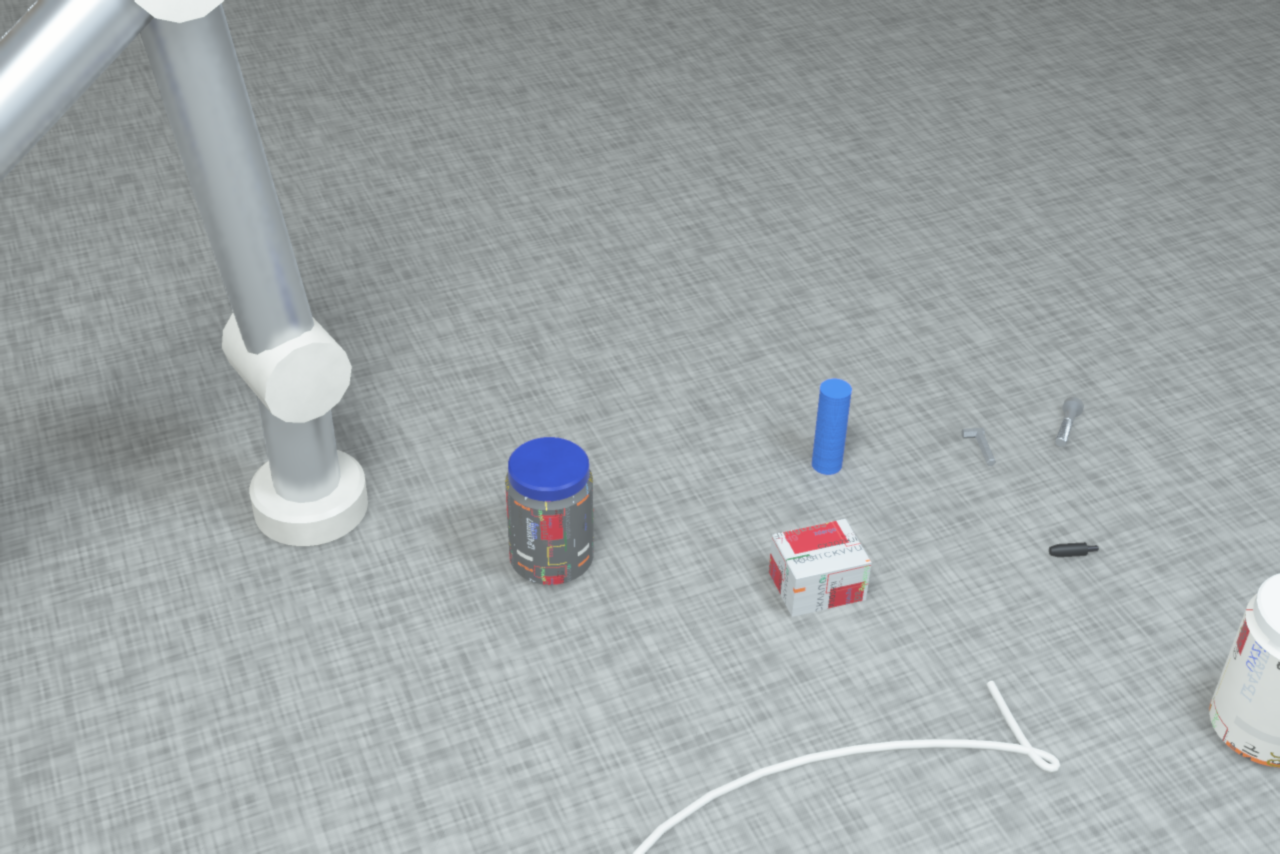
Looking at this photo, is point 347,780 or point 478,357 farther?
point 478,357

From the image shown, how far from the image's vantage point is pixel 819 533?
130.1cm

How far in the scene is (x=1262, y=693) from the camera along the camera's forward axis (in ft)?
3.732

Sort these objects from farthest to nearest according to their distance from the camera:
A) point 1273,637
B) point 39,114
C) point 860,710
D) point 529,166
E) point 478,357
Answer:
point 529,166 → point 478,357 → point 860,710 → point 1273,637 → point 39,114

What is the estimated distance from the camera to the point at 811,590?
1276 millimetres

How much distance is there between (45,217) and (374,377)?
0.487m

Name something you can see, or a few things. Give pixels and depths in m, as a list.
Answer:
- jar [550,510]: 1.253 m
- hex key [981,442]: 1.452 m

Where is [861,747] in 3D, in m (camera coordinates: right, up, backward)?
(0.167, -0.241, -1.181)

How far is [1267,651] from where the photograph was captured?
3.666 feet

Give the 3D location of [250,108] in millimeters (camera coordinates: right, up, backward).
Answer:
(-277, 226, -1114)

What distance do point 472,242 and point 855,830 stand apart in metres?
0.830

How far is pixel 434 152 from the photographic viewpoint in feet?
6.080

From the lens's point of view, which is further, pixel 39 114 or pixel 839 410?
pixel 839 410

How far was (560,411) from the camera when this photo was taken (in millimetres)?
1490

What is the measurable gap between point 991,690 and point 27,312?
102.6cm

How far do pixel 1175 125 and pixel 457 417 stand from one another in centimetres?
100.8

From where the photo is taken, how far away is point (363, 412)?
58.45 inches

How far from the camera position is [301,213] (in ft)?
5.736
